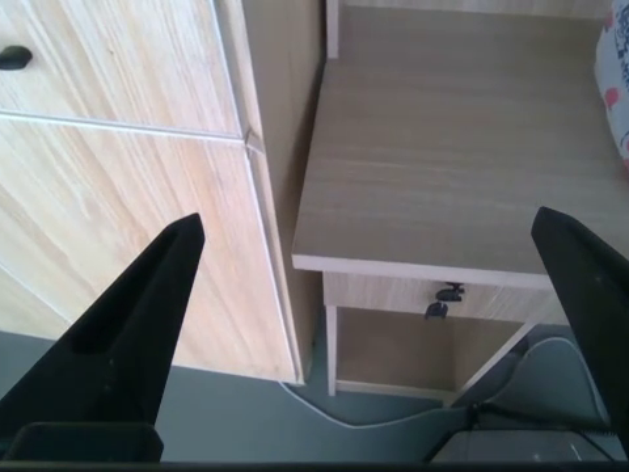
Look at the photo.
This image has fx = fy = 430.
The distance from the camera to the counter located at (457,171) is 19 inches.
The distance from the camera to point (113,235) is 21 inches.
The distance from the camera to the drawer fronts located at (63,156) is 17 inches.
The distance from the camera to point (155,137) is 15 inches.
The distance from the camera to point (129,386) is 3 inches.
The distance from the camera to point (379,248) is 17 inches.
